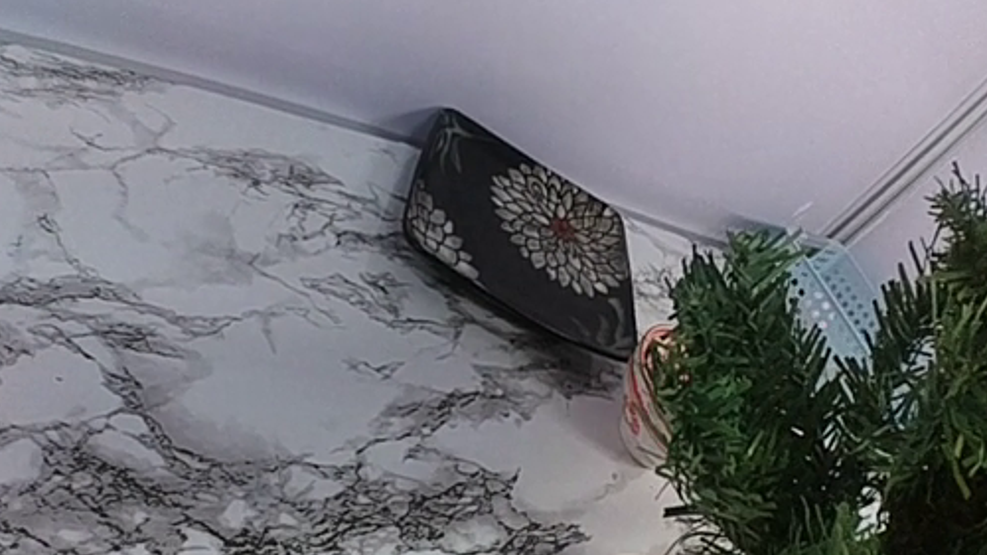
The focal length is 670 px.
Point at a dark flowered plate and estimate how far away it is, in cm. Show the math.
Location: (528, 232)
Edge pixels: (412, 168), (633, 306)
Span in the image = sqrt((633 - 412)^2 + (306 - 168)^2) = 261 px
Actual span ≈ 19.9 cm
Depth = focal length * actual span / span in the image = 670 * 19.9 / 261 = 51.1 cm
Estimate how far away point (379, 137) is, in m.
0.501
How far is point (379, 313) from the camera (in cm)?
38.6
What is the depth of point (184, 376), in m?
0.283
